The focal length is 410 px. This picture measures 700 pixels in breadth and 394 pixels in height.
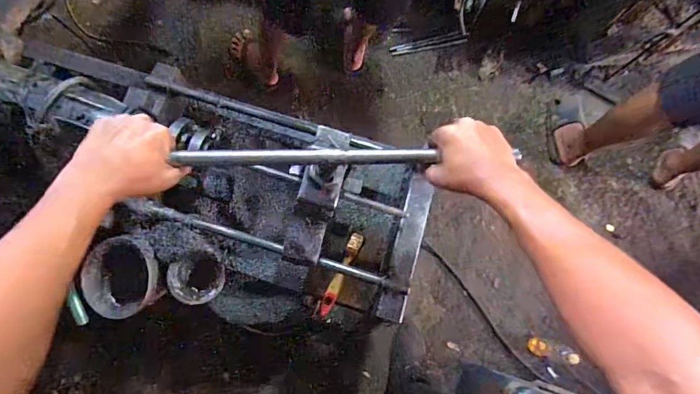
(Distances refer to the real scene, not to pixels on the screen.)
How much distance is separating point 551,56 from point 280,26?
98.3 cm

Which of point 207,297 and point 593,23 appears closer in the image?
point 207,297

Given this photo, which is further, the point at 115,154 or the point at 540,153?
the point at 540,153

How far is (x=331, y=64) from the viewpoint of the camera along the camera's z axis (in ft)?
5.008

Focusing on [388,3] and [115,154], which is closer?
[115,154]

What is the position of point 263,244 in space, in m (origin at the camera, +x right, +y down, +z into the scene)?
(-0.135, 0.074, 0.629)

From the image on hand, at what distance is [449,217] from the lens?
1.353 meters

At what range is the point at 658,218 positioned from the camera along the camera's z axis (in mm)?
1512

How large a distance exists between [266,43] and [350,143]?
3.283 feet

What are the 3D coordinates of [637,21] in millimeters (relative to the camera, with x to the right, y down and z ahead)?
(929, -569, 1374)

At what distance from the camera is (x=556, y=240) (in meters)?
0.388

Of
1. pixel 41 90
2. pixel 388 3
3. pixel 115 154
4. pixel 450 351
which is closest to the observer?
pixel 115 154

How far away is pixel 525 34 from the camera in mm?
1471

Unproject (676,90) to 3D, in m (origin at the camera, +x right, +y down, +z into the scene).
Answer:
(1.060, -0.348, 1.391)

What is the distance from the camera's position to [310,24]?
1481 millimetres

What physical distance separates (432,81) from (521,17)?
354 millimetres

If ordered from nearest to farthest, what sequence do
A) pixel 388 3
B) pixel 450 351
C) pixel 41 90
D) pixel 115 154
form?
pixel 115 154 → pixel 41 90 → pixel 450 351 → pixel 388 3

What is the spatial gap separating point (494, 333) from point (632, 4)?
1.133 m

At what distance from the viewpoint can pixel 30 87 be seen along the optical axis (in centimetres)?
57.3

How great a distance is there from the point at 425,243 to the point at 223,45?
1.006 m

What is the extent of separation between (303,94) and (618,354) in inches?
54.93

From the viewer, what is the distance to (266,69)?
1.520 metres

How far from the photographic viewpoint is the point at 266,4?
1449 millimetres
